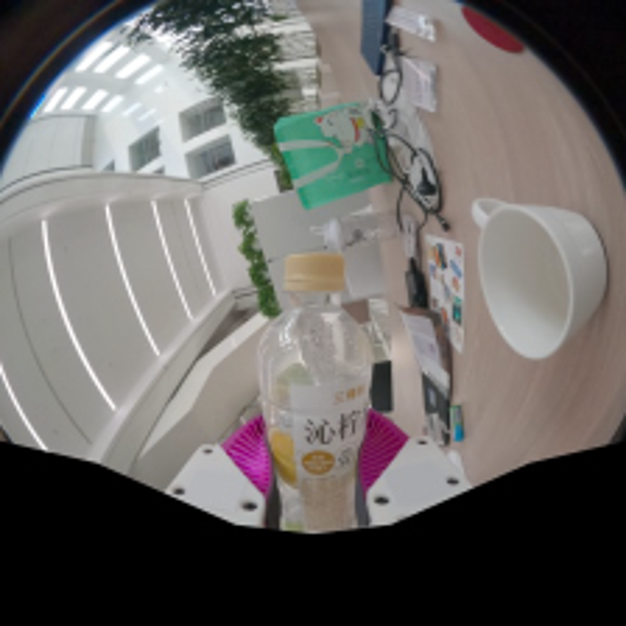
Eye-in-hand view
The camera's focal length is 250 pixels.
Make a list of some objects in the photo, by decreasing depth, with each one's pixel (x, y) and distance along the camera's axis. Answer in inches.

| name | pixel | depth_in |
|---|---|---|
| green plant | [258, 272] | 127.8 |
| green paper bag | [328, 155] | 19.6 |
| sticker sheet | [445, 258] | 15.4 |

